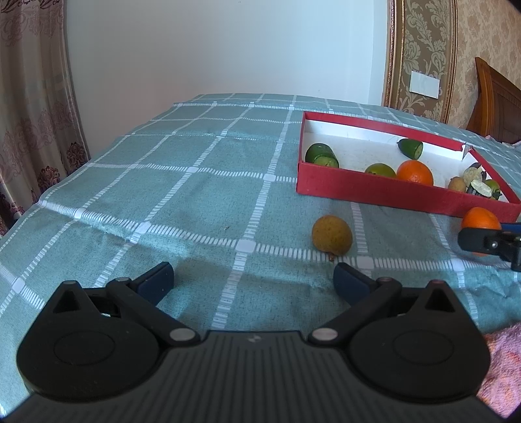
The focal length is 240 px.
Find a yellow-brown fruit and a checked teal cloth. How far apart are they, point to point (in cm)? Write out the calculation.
Yellow-brown fruit: at (331, 235), depth ~ 15.5 cm
Checked teal cloth: at (196, 190), depth ~ 23.5 cm
Gap across the image ~ 11.4 cm
Depth gap = 23.5 - 15.5 = 8.0 cm
Distance = sqrt(gap across the image**2 + depth gap**2) = sqrt(11.4**2 + 8.0**2) = 13.9 cm
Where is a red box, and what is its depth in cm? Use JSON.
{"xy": [357, 141], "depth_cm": 33.1}
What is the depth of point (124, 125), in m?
0.815
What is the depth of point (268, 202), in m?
0.219
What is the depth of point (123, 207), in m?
0.209
